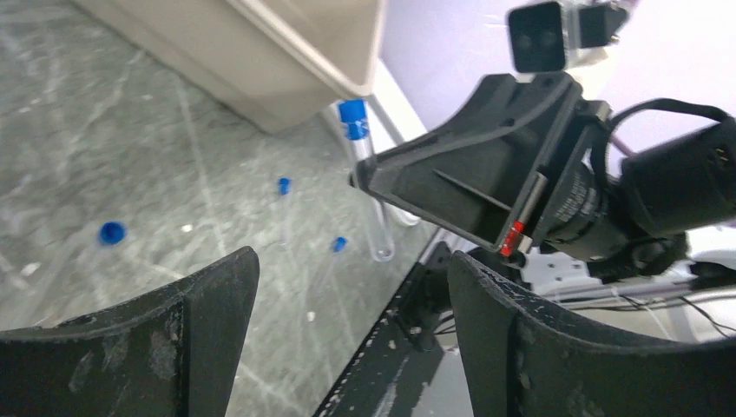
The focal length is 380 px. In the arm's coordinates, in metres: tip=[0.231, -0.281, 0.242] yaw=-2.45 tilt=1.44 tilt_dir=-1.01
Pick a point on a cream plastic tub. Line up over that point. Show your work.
Cream plastic tub: pixel (279, 56)
Spot straight below the gripper: (147, 329)
Error right in the image ≈ 0.008 m
Error up in the image ≈ 0.217 m
Image right, in the arm's axes = (cos(yaw), sin(yaw)) = (cos(-2.45), sin(-2.45)) = (-0.770, -0.638)
Image up, in the arm's axes = (-sin(yaw), cos(yaw)) = (0.638, -0.770)
Move = error right × image right + error up × image up = 0.008 × (-0.770, -0.638) + 0.217 × (0.638, -0.770) = (0.132, -0.172) m
Target = tip + move = (0.231, -0.281) + (0.132, -0.172) = (0.363, -0.453) m
Length of the move = √(0.132² + (-0.172)²) = 0.217 m
Lined up to begin with (within 0.02 m)? 0.217 ≥ 0.02, so no
